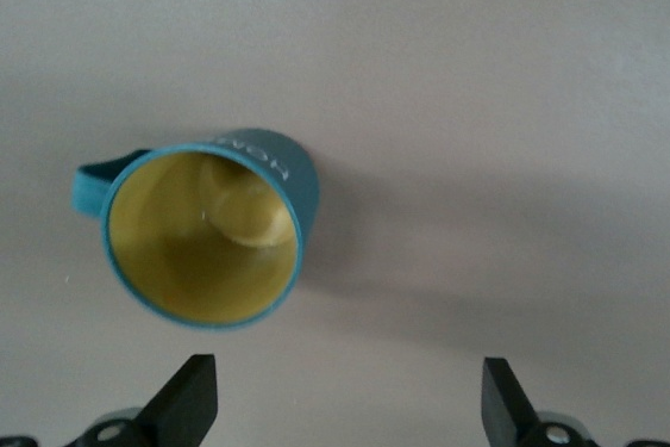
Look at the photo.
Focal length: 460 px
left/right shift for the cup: 3.7 inches left
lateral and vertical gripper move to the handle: 4.5 inches left, 2.5 inches up
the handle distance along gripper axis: 1.7 inches
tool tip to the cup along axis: 4.7 inches
